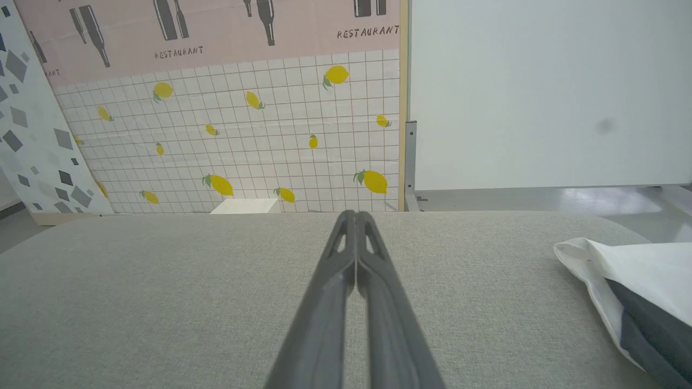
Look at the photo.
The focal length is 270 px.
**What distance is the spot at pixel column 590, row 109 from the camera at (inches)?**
It's 34.6 inches away.

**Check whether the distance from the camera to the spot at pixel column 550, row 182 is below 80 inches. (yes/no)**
yes

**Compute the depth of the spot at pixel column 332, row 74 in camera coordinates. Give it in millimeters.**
About 772 millimeters.

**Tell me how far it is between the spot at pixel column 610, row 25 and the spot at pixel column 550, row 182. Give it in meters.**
Around 0.532 meters.

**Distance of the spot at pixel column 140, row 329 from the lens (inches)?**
Roughly 10.0 inches from the viewpoint.

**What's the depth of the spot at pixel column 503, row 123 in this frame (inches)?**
36.8 inches, roughly.

